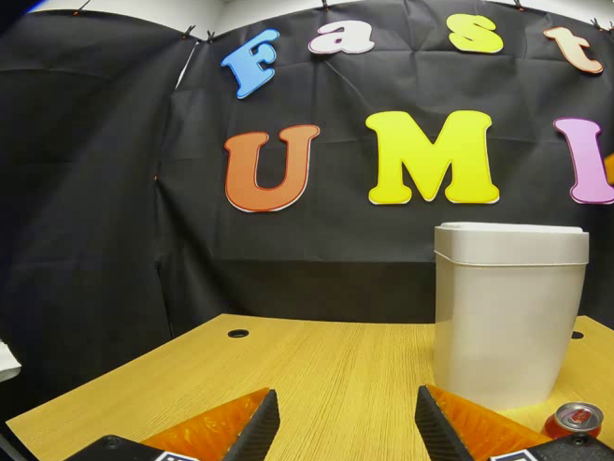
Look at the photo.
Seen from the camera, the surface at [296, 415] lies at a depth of 33.1 cm.
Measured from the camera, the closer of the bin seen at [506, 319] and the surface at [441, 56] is the bin seen at [506, 319].
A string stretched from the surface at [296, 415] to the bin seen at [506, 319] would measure 30.8 cm.
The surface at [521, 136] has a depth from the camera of 61.2 cm.
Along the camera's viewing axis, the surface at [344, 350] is 54.1 cm out.
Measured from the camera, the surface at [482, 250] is 28.2 cm away.
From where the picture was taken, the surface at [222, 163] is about 87.4 cm away.
